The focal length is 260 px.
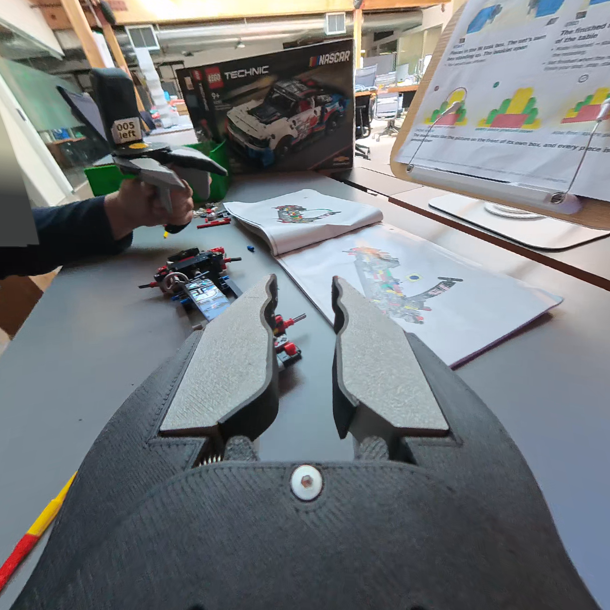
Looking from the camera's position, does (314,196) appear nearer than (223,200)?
Yes

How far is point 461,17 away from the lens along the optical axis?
36.0 centimetres

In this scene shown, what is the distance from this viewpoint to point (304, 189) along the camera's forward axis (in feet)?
2.009

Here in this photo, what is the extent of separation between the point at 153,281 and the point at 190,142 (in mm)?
807

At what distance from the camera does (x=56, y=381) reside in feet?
0.779

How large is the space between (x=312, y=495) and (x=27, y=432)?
0.871 ft

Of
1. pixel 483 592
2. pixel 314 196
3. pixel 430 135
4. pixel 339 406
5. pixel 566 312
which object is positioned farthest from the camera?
pixel 314 196

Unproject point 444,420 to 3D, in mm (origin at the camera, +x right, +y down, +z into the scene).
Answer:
(35, 29, 65)

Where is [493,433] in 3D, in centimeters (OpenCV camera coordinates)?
(4.5, 3.1, 6.3)

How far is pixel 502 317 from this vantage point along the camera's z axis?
9.18 inches

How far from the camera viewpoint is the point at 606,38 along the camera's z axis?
0.242 meters

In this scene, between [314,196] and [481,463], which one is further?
[314,196]

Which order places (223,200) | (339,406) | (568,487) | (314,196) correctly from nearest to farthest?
(339,406), (568,487), (314,196), (223,200)

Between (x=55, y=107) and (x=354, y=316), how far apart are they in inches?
291.90

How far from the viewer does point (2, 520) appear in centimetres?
15.6

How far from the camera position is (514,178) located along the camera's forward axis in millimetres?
289

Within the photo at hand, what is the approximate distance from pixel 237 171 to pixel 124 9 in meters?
7.418

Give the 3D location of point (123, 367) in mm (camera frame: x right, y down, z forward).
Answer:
(-167, 57, 242)

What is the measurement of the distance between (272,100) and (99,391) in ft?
2.461

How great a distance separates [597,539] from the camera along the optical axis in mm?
123

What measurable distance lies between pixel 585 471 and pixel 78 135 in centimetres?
727.5

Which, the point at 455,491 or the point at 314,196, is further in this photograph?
the point at 314,196

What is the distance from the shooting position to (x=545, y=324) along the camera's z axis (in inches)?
8.90
